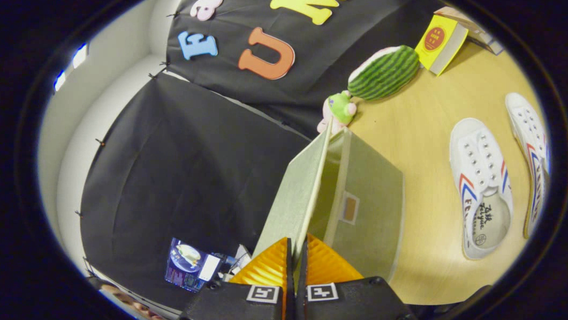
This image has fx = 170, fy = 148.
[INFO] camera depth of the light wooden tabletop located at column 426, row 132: 0.273 meters.
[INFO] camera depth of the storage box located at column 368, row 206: 0.193 meters.
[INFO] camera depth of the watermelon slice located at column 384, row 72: 0.372 meters.
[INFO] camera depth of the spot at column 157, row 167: 0.868 meters.
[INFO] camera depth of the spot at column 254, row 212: 1.036 meters.
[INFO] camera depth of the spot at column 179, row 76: 0.915 meters.
